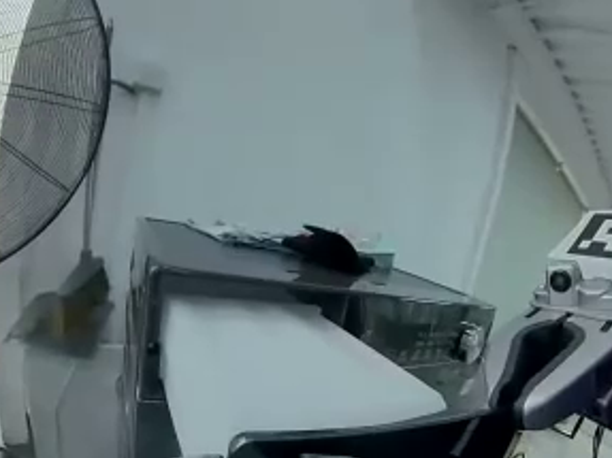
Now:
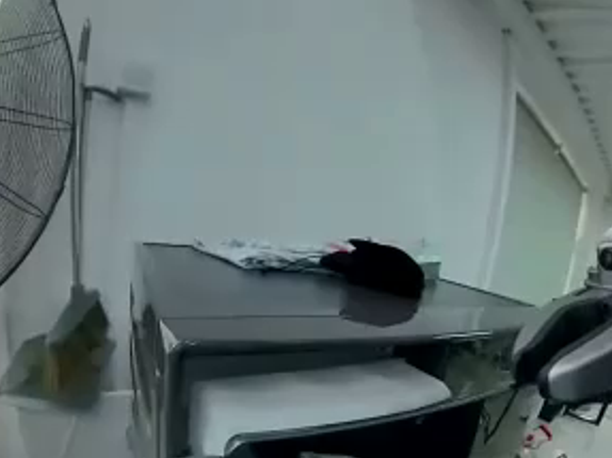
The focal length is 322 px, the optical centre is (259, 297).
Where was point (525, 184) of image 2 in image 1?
[518, 196]
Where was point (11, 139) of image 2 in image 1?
[42, 118]
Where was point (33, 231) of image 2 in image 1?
[57, 202]
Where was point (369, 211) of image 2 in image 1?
[356, 206]
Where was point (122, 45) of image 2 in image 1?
[141, 43]
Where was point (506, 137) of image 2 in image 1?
[501, 149]
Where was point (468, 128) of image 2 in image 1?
[462, 138]
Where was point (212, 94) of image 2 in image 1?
[217, 93]
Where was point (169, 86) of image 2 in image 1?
[180, 83]
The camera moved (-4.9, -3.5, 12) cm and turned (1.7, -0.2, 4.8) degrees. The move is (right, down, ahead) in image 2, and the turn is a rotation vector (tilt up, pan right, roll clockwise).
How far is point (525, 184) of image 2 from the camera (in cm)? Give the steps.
In image 1: (518, 196)
Lens distortion: too large to triangulate
Depth ≈ 185.0 cm
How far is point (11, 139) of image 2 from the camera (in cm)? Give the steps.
In image 1: (42, 118)
Lens distortion: too large to triangulate
Depth ≈ 59.5 cm
